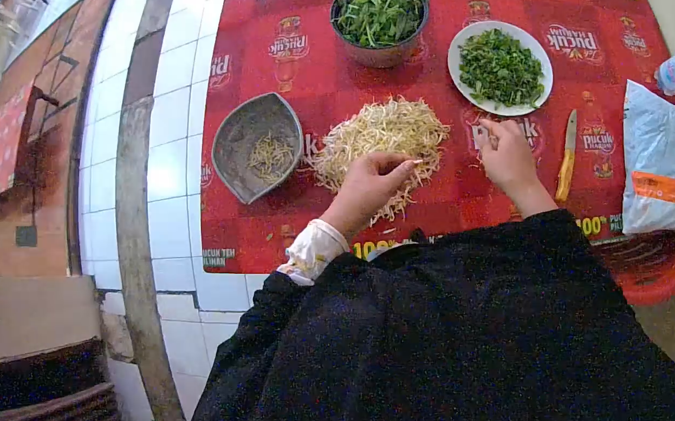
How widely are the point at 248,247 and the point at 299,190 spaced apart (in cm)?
15.9

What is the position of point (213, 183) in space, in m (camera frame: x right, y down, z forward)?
(-0.267, -0.055, 0.678)

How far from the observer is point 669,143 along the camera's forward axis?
40.1 cm

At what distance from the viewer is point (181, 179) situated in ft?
4.99

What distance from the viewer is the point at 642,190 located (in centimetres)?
43.9

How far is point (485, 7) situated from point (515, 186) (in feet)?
1.55

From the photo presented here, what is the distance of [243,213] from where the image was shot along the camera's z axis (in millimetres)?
663

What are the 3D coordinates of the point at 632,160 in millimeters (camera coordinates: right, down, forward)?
(582, -96, 466)

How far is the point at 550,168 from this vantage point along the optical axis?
1.784ft

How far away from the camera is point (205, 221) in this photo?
2.213 feet

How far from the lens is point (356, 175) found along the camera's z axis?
1.343 feet

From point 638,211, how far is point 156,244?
6.081ft

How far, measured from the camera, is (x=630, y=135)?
0.47 metres

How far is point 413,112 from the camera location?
1.902ft

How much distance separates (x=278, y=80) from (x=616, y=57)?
2.617ft

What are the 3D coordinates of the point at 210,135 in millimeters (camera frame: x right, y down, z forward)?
(-285, -157, 683)
